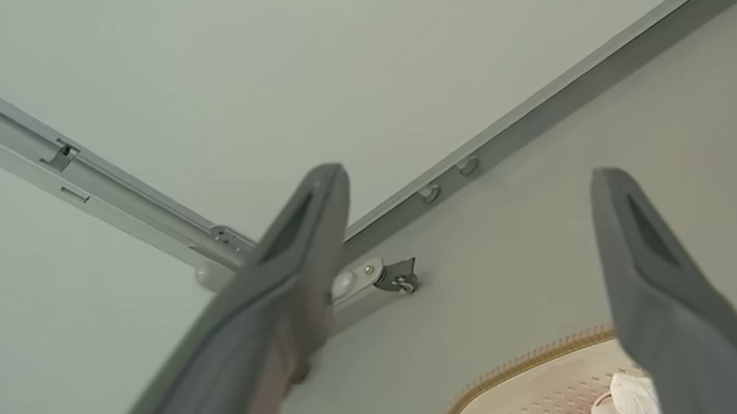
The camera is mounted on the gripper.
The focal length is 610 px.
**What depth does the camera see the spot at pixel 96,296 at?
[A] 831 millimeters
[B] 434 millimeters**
A

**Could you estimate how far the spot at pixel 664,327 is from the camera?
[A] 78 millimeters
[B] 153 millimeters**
A

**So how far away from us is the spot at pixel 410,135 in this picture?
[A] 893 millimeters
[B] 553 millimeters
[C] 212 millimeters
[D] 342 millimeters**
A

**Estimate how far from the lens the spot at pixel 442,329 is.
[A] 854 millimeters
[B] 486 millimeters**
A

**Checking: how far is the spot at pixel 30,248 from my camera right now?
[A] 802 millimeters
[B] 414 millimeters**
A

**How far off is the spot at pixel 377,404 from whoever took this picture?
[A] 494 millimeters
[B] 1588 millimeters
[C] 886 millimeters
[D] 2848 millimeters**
C

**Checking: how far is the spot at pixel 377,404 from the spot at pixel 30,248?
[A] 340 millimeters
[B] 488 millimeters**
B

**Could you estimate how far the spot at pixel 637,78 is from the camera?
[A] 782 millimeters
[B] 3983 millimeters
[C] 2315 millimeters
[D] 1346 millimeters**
A

